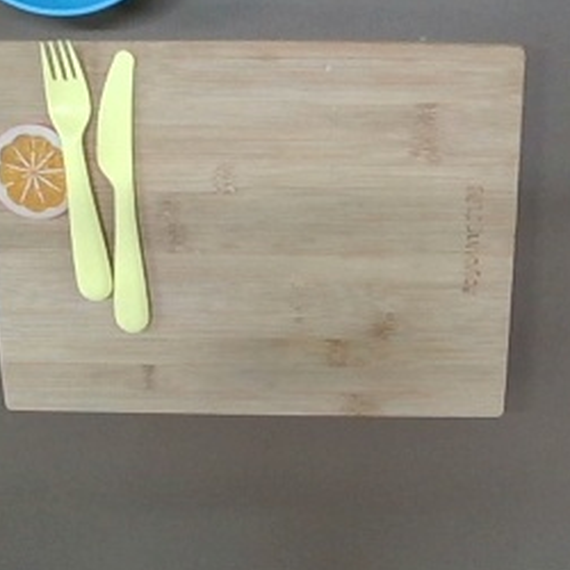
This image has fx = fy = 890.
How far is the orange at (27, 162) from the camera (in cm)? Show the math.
Physical size ≈ 5.4 cm
Opposite edges: (27, 126), (27, 215)
Size in the image = 215 - 126 = 89 px
Depth = focal length × physical size / size in the image = 890 × 5.4 / 89 = 54.0 cm
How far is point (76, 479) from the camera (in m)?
0.605
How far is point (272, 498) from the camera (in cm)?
60.8
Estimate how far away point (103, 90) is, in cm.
51.9
